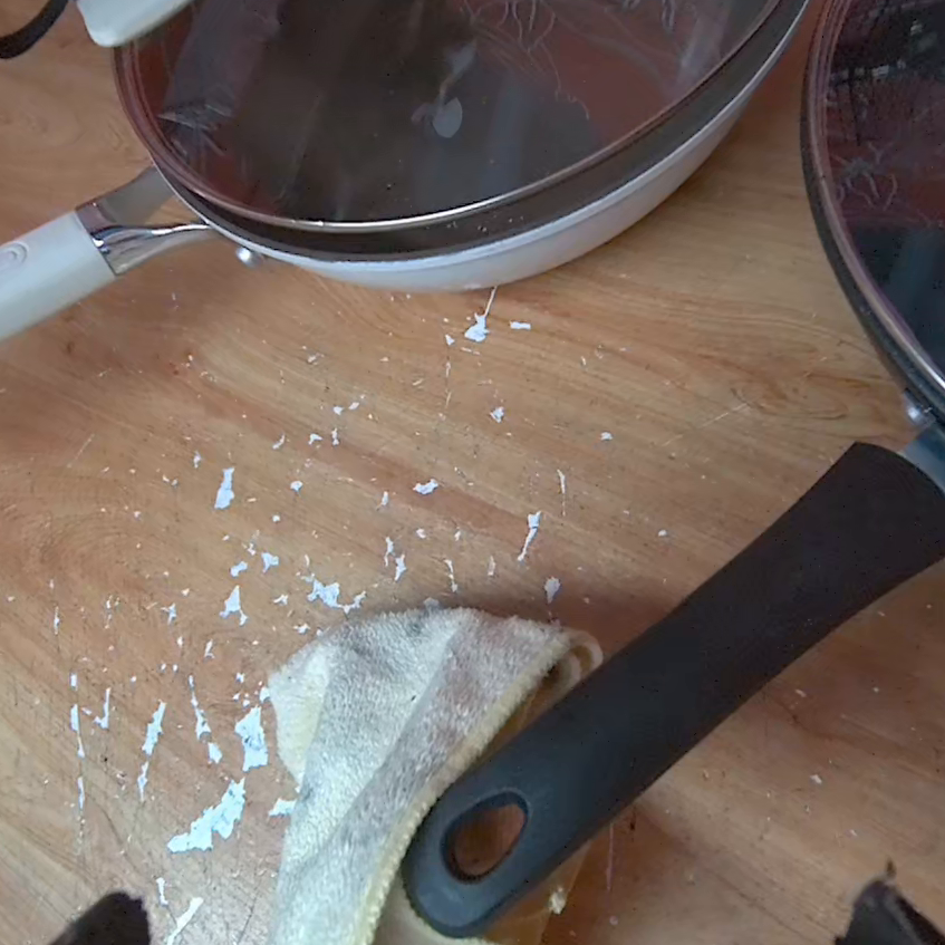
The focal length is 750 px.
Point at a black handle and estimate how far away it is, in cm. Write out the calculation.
Pixel: (868, 528)
Opposite edges: (408, 895), (929, 478)
Apparent span = √((929 − 408)² + (895 − 478)²) = 667 px
Actual span ≈ 16.6 cm
Distance = focal length × actual span / apparent span = 750 × 16.6 / 667 = 18.7 cm
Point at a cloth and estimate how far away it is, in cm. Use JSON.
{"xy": [369, 695], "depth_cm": 26.7}
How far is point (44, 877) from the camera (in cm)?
31.7
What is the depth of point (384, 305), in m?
0.376
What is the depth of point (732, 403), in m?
0.314
